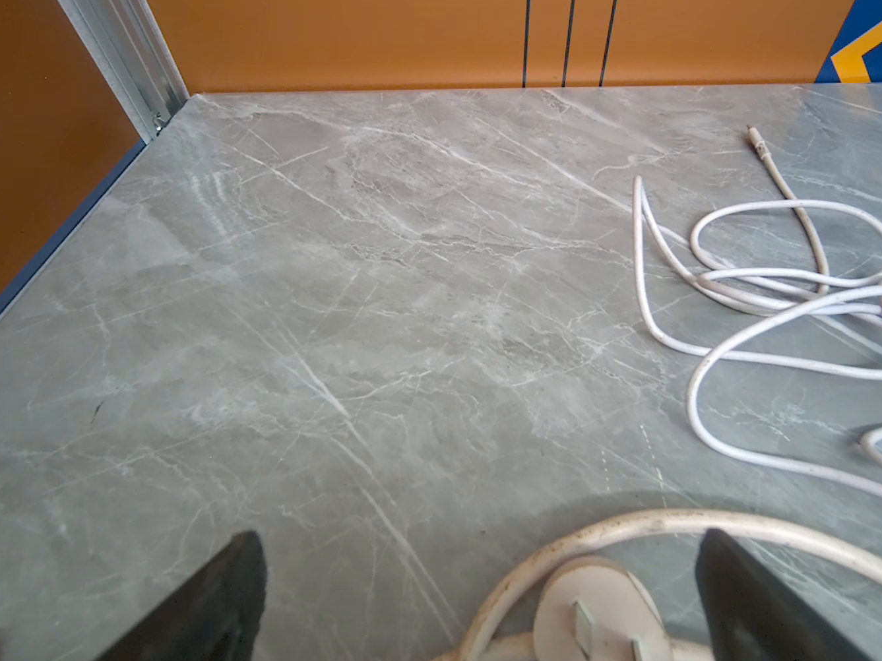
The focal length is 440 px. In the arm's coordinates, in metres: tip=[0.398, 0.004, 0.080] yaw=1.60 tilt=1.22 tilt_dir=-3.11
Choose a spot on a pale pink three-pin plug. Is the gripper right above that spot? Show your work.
Pale pink three-pin plug: at (601, 634)
Going straight down, the gripper lands at: (480, 615)
Gap right in the image ≈ 0.032 m
Gap up in the image ≈ -0.007 m
Image right, in the arm's axes = (cos(yaw), sin(yaw)) = (cos(1.60), sin(1.60)) = (-0.029, 1.000)
Image up, in the arm's axes = (-sin(yaw), cos(yaw)) = (-1.000, -0.029)
Move = gap right * image right + gap up * image up = 0.032 * (-0.029, 1.000) + (-0.007) * (-1.000, -0.029) = (0.006, 0.032) m
New position = tip + move = (0.398, 0.004) + (0.006, 0.032) = (0.404, 0.036) m
Distance to move = sqrt(0.006^2 + 0.032^2) = 0.033 m
Lined up (within 0.02 m)? 0.033 >= 0.02, so no
